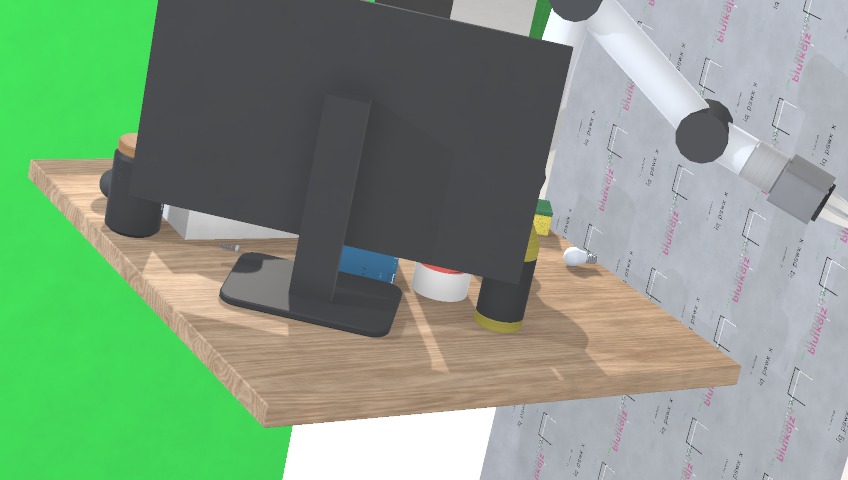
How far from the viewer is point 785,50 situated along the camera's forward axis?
2897 mm

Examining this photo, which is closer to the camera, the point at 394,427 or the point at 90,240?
the point at 90,240

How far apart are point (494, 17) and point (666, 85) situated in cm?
497.8

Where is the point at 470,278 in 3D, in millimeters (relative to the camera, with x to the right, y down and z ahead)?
(62, 51, 2696)

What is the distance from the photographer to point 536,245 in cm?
258.3

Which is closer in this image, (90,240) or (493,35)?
(493,35)

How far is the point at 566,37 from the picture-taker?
8.778 ft

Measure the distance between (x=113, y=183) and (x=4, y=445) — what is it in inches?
36.64

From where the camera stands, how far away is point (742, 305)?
299.1 cm

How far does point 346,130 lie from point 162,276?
0.31 meters

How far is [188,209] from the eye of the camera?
2.57 m

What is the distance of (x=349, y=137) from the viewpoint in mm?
2487

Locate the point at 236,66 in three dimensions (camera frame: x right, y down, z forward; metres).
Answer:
(-0.232, -0.215, 2.502)

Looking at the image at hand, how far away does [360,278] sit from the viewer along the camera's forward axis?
2662mm

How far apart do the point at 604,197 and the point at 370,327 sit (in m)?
0.84

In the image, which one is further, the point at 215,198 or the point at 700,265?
the point at 700,265

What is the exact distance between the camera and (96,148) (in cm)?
327.8
